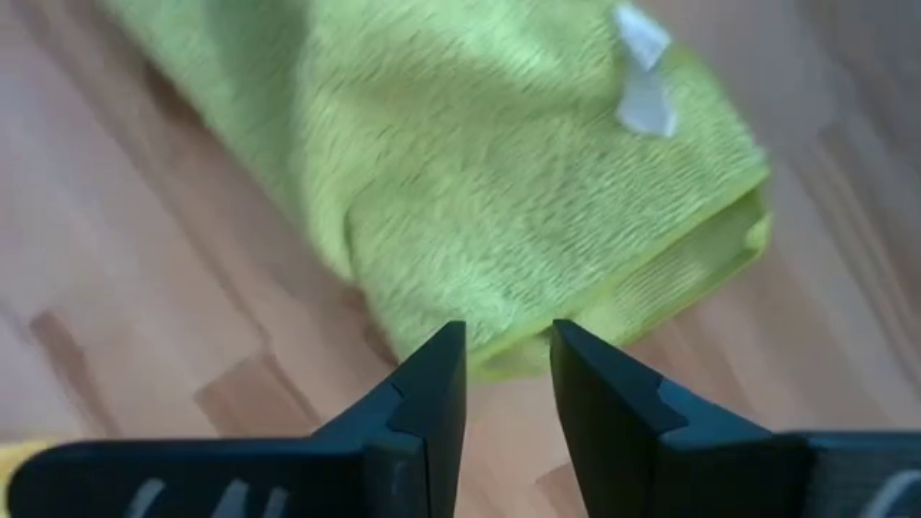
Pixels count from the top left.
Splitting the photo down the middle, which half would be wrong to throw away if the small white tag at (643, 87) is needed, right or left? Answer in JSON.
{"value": "right"}
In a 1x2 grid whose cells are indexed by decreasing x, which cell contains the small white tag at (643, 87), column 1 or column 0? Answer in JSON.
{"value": "column 0"}
